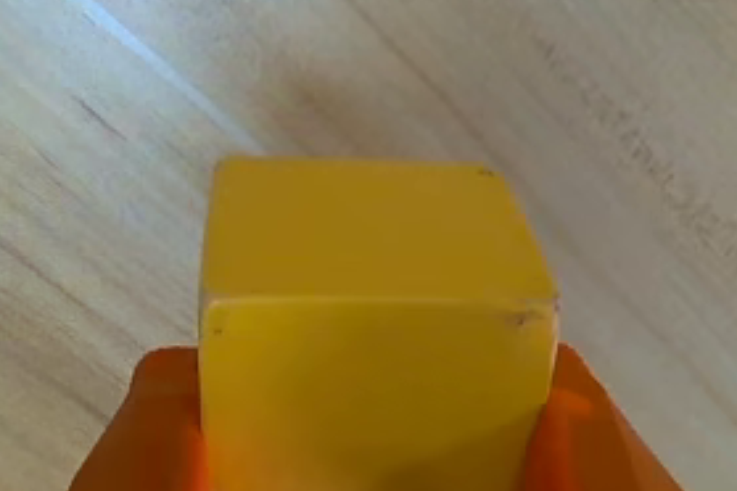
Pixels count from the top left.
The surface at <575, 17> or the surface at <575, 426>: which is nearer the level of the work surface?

surface at <575, 17>

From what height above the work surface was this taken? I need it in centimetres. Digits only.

17.4

